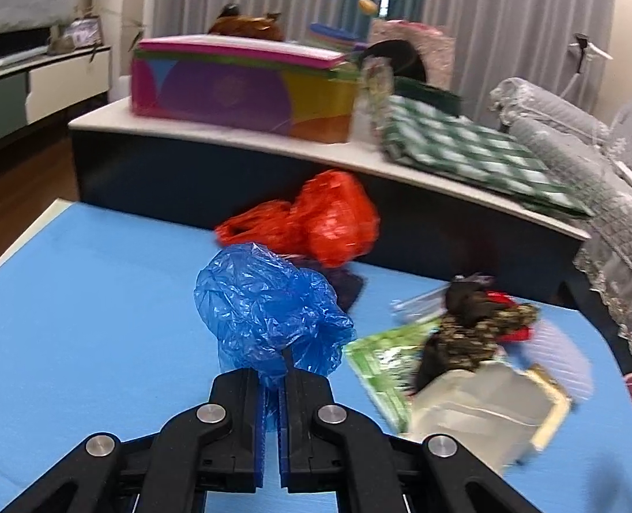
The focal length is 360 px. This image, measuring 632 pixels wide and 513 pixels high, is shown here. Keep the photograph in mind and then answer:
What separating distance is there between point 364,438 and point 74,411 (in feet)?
0.653

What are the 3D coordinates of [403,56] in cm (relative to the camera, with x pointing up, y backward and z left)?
(40.0, -62.4, -18.8)

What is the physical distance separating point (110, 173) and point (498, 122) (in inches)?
88.43

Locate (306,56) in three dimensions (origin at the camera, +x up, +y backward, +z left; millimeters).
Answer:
(176, -278, 4)

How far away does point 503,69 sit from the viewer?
1.740 metres

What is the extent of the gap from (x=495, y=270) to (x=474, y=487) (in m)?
0.339

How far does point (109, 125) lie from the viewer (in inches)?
11.84

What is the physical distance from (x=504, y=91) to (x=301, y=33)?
1.151 m

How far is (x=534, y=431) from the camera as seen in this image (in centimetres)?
17.8

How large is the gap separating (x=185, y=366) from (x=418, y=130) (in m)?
0.360

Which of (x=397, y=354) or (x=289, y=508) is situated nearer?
(x=289, y=508)

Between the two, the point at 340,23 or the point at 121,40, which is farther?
the point at 340,23

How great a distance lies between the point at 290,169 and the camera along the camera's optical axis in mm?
311

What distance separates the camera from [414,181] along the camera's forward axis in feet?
1.005

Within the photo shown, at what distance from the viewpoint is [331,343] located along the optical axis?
117mm

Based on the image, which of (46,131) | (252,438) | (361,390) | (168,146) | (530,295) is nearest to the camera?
(252,438)

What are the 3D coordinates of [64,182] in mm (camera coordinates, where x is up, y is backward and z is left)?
(273, -1031, 902)

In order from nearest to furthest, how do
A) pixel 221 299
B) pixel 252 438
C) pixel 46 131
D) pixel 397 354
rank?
pixel 252 438 → pixel 221 299 → pixel 397 354 → pixel 46 131

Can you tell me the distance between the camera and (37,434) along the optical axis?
0.146 m

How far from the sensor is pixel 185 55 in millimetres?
287

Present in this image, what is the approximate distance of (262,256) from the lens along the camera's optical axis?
0.446ft

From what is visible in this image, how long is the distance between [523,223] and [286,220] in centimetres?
23.7

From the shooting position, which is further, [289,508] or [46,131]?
[46,131]
